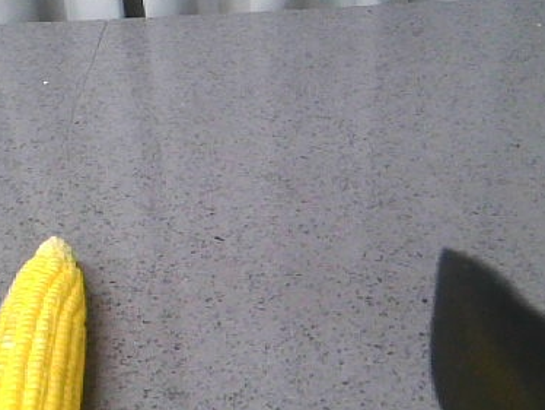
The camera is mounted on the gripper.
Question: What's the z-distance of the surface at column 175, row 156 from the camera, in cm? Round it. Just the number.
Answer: 53

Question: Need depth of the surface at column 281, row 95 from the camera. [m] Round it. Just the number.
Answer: 0.60

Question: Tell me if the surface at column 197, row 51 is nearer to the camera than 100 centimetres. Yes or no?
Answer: Yes.

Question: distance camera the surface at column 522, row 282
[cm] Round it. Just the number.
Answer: 42

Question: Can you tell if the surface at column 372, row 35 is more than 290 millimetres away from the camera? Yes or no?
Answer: Yes.

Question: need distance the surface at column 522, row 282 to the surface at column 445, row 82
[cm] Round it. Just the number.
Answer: 24

